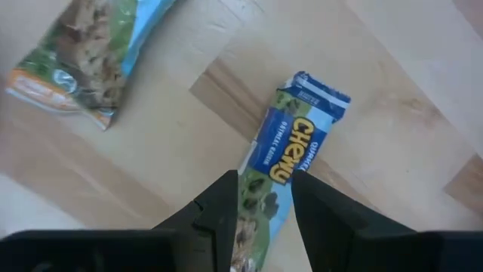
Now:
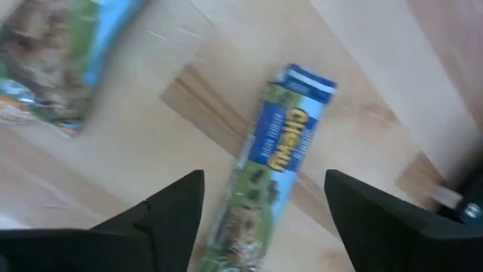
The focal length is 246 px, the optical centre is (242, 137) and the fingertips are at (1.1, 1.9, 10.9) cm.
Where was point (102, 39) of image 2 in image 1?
[138, 31]
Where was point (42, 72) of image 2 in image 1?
[86, 62]
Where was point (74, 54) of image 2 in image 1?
[113, 45]
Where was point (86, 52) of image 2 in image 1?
[124, 43]
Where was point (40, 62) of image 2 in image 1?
[85, 52]
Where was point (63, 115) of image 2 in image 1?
[100, 104]
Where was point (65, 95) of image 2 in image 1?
[103, 84]
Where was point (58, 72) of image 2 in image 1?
[99, 61]
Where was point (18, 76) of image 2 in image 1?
[66, 66]
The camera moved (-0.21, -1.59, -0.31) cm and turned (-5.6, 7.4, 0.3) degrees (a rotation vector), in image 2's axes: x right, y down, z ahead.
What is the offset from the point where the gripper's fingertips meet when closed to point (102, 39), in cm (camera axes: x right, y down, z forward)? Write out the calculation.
Match in image 1: (138, 31)
Lens distortion: small
Corrected for the turn = (138, 31) rotated by (5.6, -7.4, -0.3) degrees = (91, -7)
Parallax in y = -7 − 39 = -46 px
Pixels from centre = -7 − 137 = -144 px
Depth = (focal length × move down − pixels from centre × move ahead) / parallax = (246 × (-1.59) − (-144) × (-0.31)) / (-46) = (-391.14 − 44.64) / (-46) = -435.78 / (-46) = 9.5 cm
Right of the camera = (x − centre x) × depth / focal length = (102 − 242) × 9.5 / 246 = -5.4 cm
Down from the camera = (y − centre y) × depth / focal length = (39 − 137) × 9.5 / 246 = -3.8 cm
From the fingertips = (right, down, depth) − fingertips = (-5.4, -3.8, 9.5) − (1.1, 1.9, 10.9) = (-6.5, -5.7, -1.4) cm
Between the fingers? no
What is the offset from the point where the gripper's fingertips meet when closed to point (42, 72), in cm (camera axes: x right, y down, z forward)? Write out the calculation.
Match in image 1: (86, 62)
Lens distortion: small
Corrected for the turn = (86, 62) rotated by (5.6, -7.4, -0.3) degrees = (29, 27)
Parallax in y = 27 − 72 = -45 px
Pixels from centre = 27 − 137 = -110 px
Depth = (focal length × move down − pixels from centre × move ahead) / parallax = (246 × (-1.59) − (-110) × (-0.31)) / (-45) = (-391.14 − 34.1) / (-45) = -425.24 / (-45) = 9.4 cm
Right of the camera ≈ -7.8 cm
Down from the camera ≈ -2.6 cm
From the fingertips = (right, down, depth) − fingertips = (-7.8, -2.6, 9.4) − (1.1, 1.9, 10.9) = (-8.9, -4.5, -1.5) cm
Between the fingers? no
